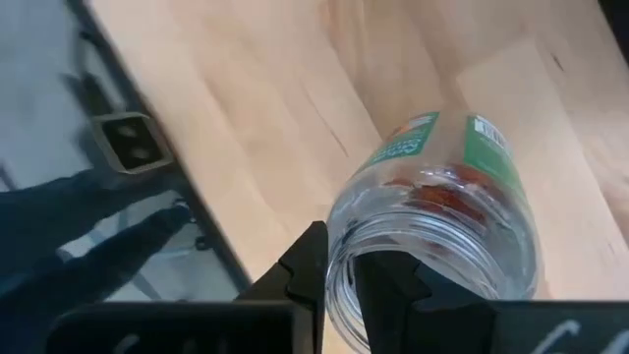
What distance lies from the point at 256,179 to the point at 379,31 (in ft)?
0.43

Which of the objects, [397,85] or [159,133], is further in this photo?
[159,133]

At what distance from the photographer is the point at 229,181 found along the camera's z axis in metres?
0.25

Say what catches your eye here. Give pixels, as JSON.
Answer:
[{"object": "clear green-labelled bottle", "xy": [442, 216]}]

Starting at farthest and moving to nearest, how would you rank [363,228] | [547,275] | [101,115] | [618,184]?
[101,115]
[547,275]
[618,184]
[363,228]

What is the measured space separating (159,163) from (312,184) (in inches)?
4.52

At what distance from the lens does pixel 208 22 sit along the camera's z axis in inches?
8.60

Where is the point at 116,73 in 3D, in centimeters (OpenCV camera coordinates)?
(-15.7, -8.5, 25.3)

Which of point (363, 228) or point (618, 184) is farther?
point (618, 184)

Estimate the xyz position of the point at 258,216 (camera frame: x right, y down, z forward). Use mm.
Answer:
(-41, 29, 248)

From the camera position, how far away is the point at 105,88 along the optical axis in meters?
0.24

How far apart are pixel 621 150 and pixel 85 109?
0.32 m

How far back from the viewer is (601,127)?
0.17m

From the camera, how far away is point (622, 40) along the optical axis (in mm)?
153

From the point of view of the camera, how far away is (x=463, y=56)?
0.578 feet

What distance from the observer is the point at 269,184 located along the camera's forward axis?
0.778 feet

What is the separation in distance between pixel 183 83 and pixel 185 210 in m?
0.10

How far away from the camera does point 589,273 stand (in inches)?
7.30
